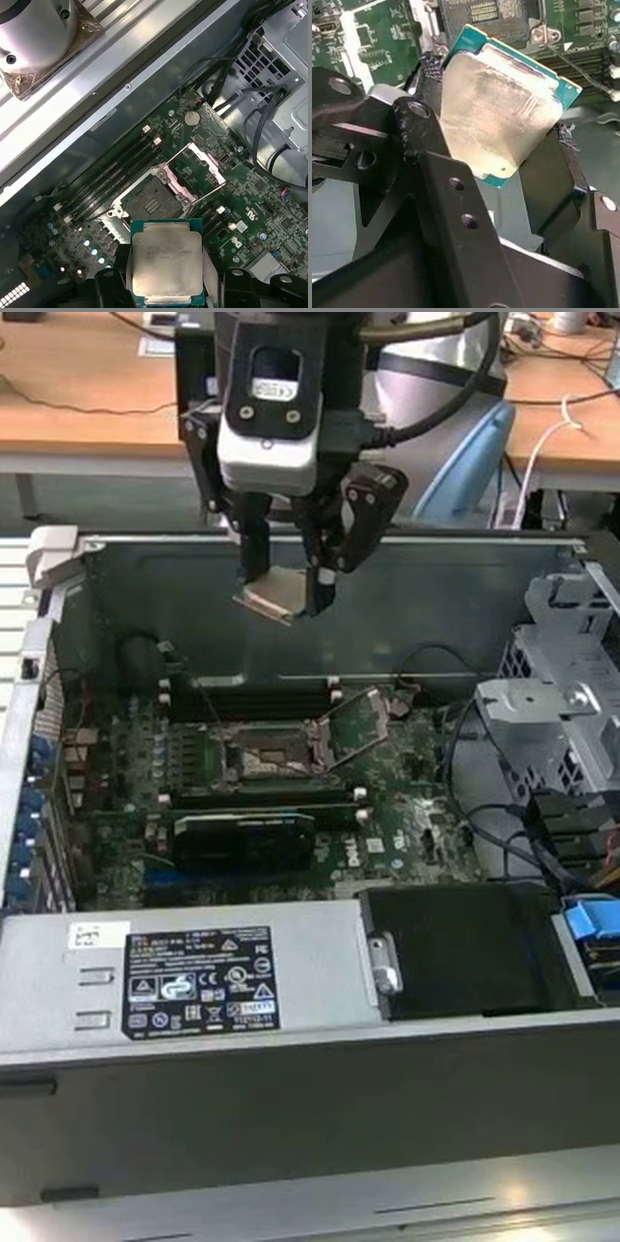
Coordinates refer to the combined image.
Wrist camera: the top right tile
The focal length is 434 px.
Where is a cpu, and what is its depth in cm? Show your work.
Location: (502, 114)
Endpoints: (442, 81), (540, 139)
Size in the image = √((540 - 442)² + (139 - 81)²) = 114 px
Real size ≈ 3.9 cm
Distance from the camera = focal length × real size / size in the image = 434 × 3.9 / 114 = 14.8 cm
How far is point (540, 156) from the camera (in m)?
0.148
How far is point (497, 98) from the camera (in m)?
0.140
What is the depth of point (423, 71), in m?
0.136
